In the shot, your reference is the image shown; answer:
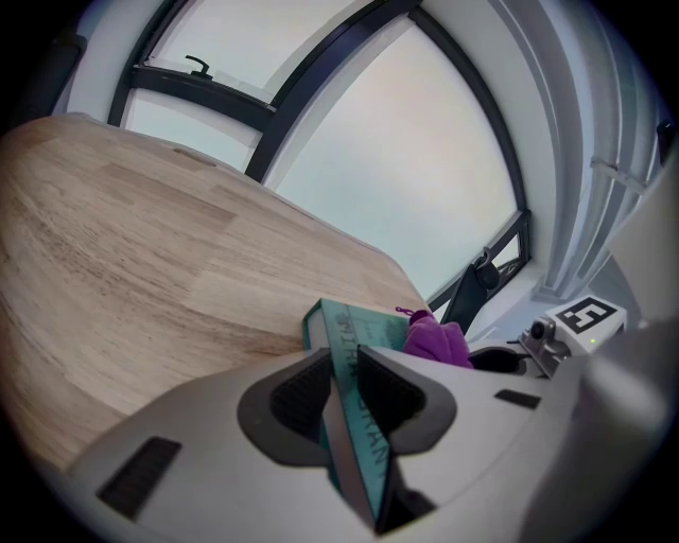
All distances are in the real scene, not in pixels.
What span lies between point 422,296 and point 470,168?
1.026 meters

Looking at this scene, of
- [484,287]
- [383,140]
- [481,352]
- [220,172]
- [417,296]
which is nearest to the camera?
[481,352]

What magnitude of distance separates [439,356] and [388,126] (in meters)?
0.828

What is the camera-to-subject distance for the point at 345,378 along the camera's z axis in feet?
0.328

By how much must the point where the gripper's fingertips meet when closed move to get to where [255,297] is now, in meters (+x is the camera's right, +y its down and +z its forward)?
(-0.082, -0.030, 0.017)

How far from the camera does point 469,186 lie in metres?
0.729

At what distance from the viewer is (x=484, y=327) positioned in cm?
136.5

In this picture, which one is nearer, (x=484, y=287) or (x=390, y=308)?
(x=390, y=308)

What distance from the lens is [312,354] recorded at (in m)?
0.092

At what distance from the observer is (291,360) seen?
0.082 meters

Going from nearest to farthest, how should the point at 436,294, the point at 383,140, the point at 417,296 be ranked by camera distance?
1. the point at 417,296
2. the point at 383,140
3. the point at 436,294

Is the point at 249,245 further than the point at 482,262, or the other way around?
the point at 482,262

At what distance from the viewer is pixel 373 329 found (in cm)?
13.7

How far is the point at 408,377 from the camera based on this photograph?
0.200 feet

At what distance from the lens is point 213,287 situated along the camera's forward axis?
0.106m

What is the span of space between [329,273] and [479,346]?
213 mm

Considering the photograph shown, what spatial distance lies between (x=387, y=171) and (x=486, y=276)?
70.6cm

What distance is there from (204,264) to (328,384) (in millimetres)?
137

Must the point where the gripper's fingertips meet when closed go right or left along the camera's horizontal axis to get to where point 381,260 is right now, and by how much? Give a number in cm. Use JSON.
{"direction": "right", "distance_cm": 10.8}

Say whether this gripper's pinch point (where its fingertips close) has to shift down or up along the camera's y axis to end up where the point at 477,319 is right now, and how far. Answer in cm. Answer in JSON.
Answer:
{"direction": "down", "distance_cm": 49.0}

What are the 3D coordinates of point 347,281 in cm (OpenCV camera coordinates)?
(0.9, 1.7, 24.9)

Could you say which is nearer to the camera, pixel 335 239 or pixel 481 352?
pixel 481 352

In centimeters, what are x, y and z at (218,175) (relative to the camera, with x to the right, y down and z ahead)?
(-23.1, -17.9, 22.9)

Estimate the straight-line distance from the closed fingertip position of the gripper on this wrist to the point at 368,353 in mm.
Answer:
20

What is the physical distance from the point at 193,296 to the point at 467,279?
829 mm

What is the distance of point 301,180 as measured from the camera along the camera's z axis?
0.653 m

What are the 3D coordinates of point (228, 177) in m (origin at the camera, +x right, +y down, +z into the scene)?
(-0.219, -0.182, 0.247)
